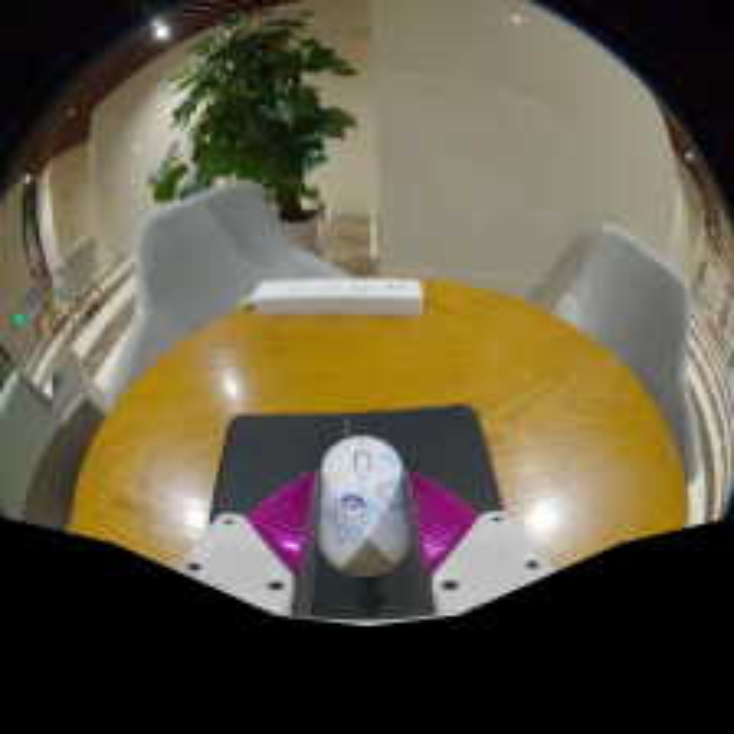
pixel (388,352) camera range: 331 millimetres
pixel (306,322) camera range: 374 millimetres
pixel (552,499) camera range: 195 millimetres
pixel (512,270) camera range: 826 millimetres
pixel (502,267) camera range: 820 millimetres
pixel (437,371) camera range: 308 millimetres
